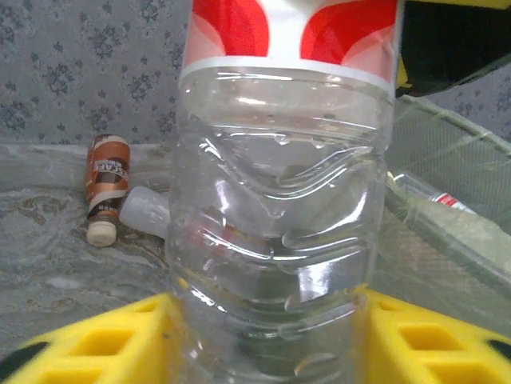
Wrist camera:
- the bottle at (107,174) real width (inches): 1.9
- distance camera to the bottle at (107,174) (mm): 411
